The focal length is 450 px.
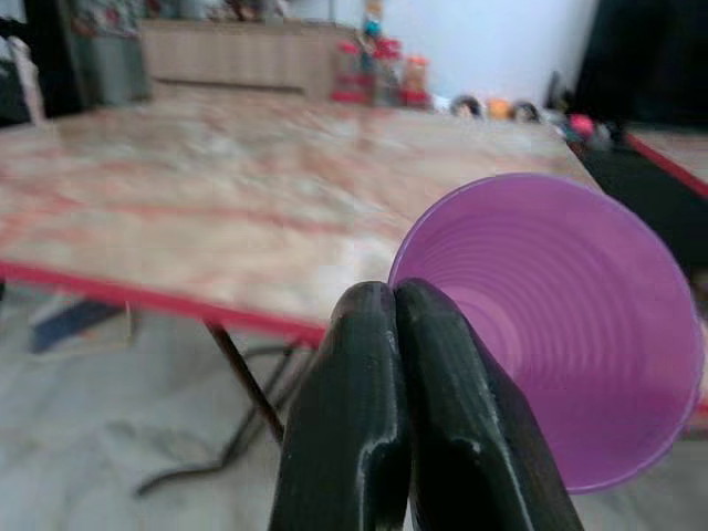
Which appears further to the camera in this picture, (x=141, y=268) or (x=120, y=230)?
(x=120, y=230)

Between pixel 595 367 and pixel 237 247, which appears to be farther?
pixel 237 247

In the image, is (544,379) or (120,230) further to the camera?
(120,230)

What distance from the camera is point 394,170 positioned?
608mm

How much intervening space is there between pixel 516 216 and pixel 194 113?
962 mm

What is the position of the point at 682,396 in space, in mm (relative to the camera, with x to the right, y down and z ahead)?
(76, 30, 106)

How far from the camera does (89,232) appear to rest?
1.379ft

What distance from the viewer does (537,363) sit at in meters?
0.153

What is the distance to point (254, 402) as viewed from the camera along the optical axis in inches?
28.22

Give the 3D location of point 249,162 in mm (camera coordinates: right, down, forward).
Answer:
(-156, -148, 631)

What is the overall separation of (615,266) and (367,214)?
34.4cm

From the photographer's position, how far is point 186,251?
1.286 feet

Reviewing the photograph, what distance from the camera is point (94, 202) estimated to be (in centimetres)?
48.3

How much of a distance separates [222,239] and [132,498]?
0.842m

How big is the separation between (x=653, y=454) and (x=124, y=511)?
110.2cm

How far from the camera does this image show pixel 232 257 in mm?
383

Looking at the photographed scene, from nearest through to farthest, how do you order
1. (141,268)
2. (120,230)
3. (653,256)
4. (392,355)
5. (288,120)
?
(392,355) < (653,256) < (141,268) < (120,230) < (288,120)

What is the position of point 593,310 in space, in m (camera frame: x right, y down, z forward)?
(0.073, 0.013, 0.141)

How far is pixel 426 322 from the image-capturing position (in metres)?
0.074

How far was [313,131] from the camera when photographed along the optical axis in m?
0.838

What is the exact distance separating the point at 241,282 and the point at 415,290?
0.925ft

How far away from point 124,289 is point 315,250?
15.4cm

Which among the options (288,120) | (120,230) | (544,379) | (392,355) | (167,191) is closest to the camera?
(392,355)
